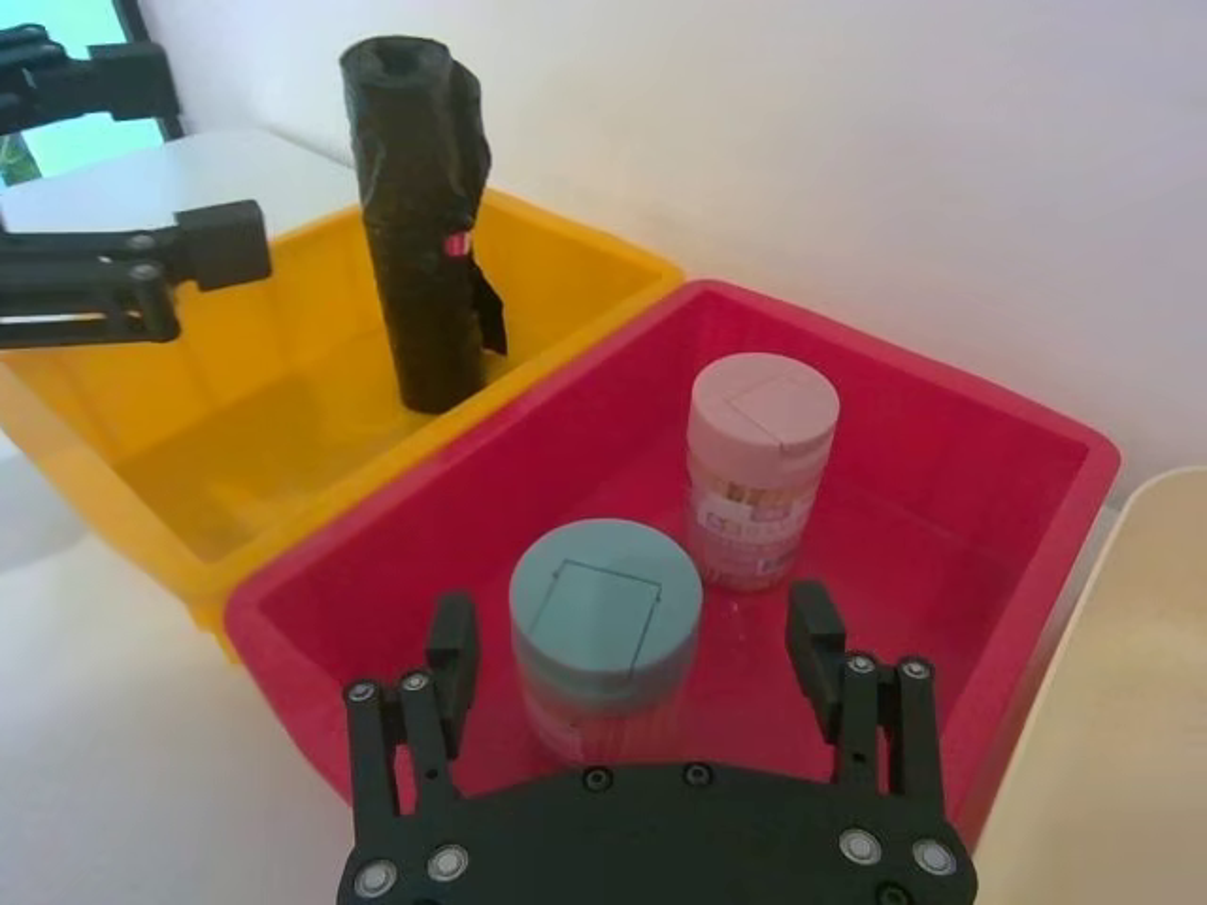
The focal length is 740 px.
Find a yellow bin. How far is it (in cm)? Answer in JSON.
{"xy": [208, 447], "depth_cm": 34.3}
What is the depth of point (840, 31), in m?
0.308
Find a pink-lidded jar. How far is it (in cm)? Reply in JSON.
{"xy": [764, 410], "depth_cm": 24.3}
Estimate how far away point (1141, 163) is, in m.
0.264
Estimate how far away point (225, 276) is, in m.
0.176
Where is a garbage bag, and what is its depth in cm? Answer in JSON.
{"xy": [421, 149], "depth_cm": 27.2}
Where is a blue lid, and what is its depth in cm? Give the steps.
Position in the image: (606, 592)
Edges: (512, 611), (698, 611)
Size in pixels = 698 - 512 = 186 px
Physical size: about 4.6 cm
Distance from the camera = focal length * physical size / size in pixels = 740 * 4.6 / 186 = 18.3 cm
